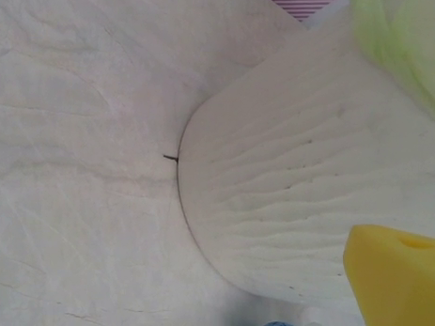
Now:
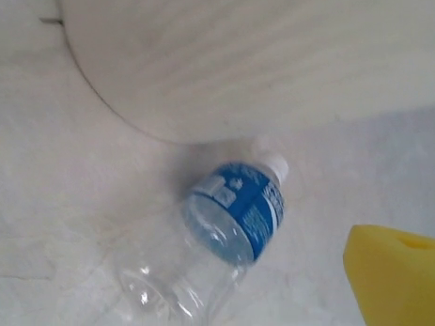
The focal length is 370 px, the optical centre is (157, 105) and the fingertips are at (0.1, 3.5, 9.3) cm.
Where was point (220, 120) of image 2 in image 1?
[285, 284]
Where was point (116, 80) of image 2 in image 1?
[209, 221]
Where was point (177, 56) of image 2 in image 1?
[269, 225]
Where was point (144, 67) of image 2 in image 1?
[238, 222]
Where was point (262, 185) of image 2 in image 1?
out of view
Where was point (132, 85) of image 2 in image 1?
[221, 230]
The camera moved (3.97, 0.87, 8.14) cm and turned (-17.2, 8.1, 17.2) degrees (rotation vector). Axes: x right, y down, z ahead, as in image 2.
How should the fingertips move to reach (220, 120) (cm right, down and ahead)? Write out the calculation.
Same point in image 1: (285, 284)
Lens distortion: small, but there's too little parallax to triangulate reliably
Estimated depth ≈ 22.8 cm
Right of the camera = (x − centre x) × depth ÷ focal length = (220 − 157) × 22.8 ÷ 370 = 3.9 cm
Down from the camera = (y − centre y) × depth ÷ focal length = (120 − 105) × 22.8 ÷ 370 = 0.9 cm
From the fingertips = (right, down, depth) − fingertips = (3.9, 0.9, 22.8) − (0.1, 3.5, 9.3) = (3.8, -2.6, 13.5) cm
Between the fingers? no
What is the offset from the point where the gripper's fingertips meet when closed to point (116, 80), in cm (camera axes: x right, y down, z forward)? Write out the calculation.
Same point in image 1: (209, 221)
Lens distortion: small
Without the rotation = (209, 221) rotated by (17.2, -8.1, -17.2) degrees = (170, 95)
Shift in x = 170 − 116 = 54 px
Pixels from centre = 170 − 157 = 13 px
Depth = (focal length × move right − pixels from centre × move ahead) ÷ shift = (370 × 3.97 − 13 × 8.14) ÷ 54 = (1468.9 − 105.82) ÷ 54 = 1363.08 ÷ 54 = 25.2 cm
Right of the camera = (x − centre x) × depth ÷ focal length = (116 − 157) × 25.2 ÷ 370 = -2.8 cm
Down from the camera = (y − centre y) × depth ÷ focal length = (80 − 105) × 25.2 ÷ 370 = -1.7 cm
From the fingertips = (right, down, depth) − fingertips = (-2.8, -1.7, 25.2) − (0.1, 3.5, 9.3) = (-2.9, -5.2, 15.9) cm
Between the fingers? no
